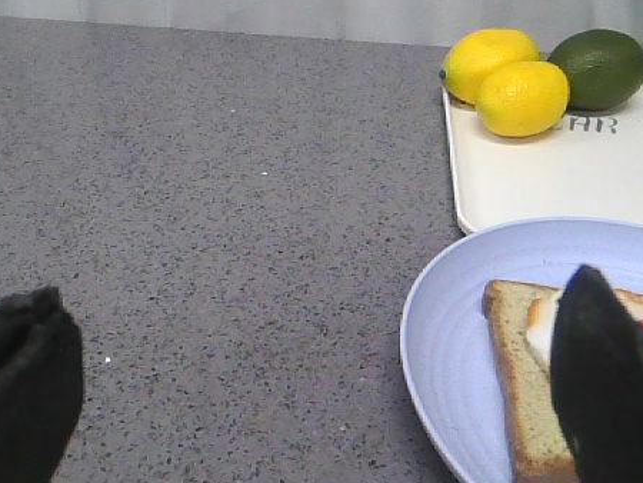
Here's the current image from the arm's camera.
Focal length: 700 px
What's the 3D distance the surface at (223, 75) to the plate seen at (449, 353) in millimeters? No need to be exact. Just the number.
385

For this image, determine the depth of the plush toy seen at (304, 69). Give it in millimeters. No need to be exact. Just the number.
Not in this picture

